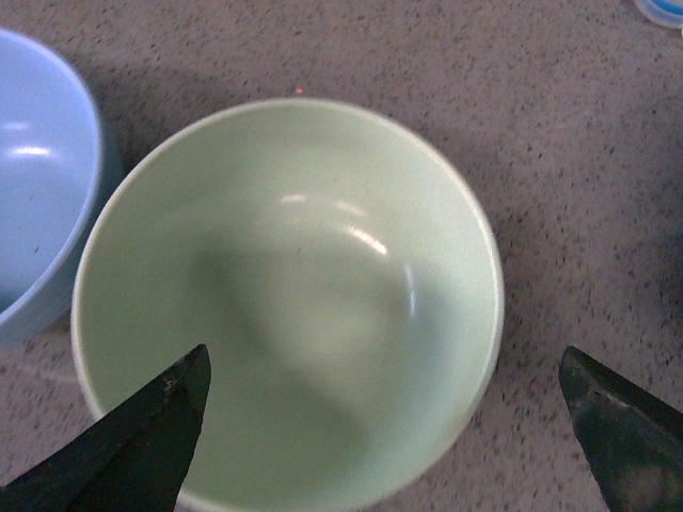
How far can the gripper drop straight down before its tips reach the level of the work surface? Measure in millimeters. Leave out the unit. 80
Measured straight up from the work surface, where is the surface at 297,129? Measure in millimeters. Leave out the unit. 50
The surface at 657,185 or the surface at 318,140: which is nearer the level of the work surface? surface at 657,185
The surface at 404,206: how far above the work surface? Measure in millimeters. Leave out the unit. 34
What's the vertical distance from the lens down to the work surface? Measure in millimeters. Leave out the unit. 183
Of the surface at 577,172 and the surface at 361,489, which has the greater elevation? surface at 361,489
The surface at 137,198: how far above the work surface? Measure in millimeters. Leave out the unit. 55
